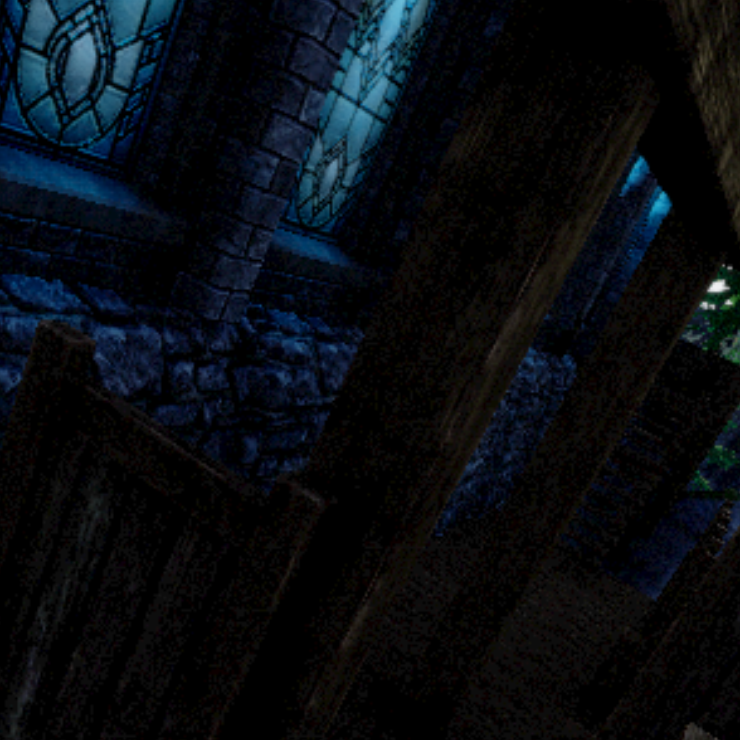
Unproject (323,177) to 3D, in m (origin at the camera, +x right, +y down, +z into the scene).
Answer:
(-0.47, -1.61, 7.27)

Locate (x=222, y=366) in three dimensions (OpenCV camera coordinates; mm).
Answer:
(-1189, -3, 6264)

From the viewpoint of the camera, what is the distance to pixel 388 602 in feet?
7.51

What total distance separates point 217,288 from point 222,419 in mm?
1120

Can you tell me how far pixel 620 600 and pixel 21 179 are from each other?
1190 cm

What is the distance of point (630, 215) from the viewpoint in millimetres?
15410

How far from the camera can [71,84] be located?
15.2 feet

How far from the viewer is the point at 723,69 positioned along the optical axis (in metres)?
2.14

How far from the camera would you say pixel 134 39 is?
4898 mm

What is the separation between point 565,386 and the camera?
16835 mm

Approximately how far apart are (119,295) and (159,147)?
3.35 feet

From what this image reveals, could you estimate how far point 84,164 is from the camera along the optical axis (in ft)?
16.2

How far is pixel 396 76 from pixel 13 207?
4212 millimetres

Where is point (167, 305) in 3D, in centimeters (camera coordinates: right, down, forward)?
(-154, -45, 593)

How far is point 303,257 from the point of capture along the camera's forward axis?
7104 millimetres

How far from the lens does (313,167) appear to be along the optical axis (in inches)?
279
